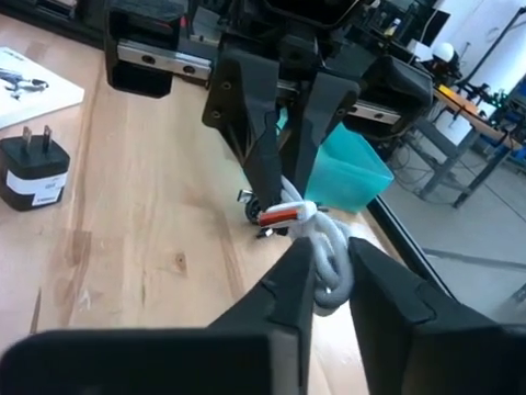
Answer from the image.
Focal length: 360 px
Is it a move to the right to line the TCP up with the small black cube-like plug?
No.
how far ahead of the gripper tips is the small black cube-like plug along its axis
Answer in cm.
Approximately 11.9 cm.
